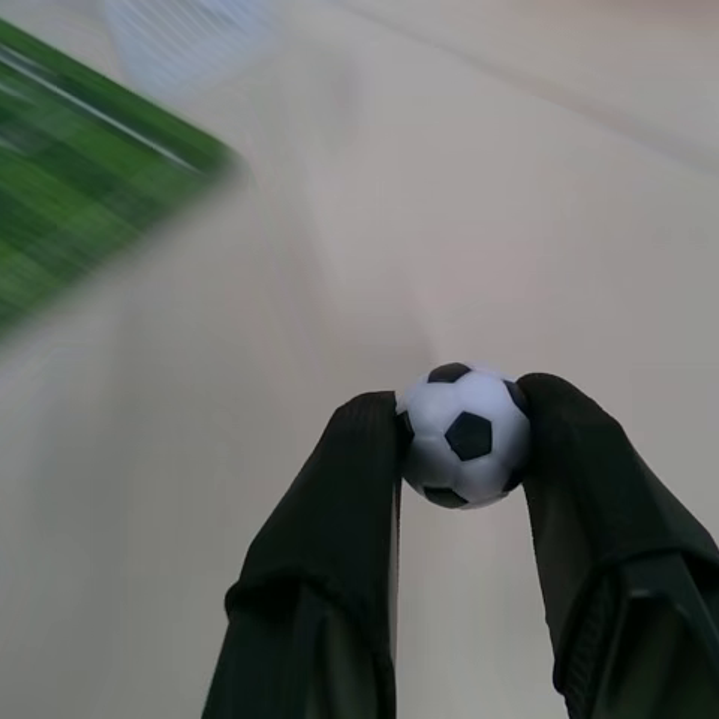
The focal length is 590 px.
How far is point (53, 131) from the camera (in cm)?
20.4
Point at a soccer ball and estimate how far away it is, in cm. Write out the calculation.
Pixel: (463, 435)
Edge pixels: (458, 364), (472, 506)
Span in the image = sqrt((472 - 458)^2 + (506 - 364)^2) = 143 px
Physical span: about 2.1 cm
Depth = focal length * physical span / span in the image = 590 * 2.1 / 143 = 8.7 cm
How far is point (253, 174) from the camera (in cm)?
20.0
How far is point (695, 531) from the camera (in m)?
0.064
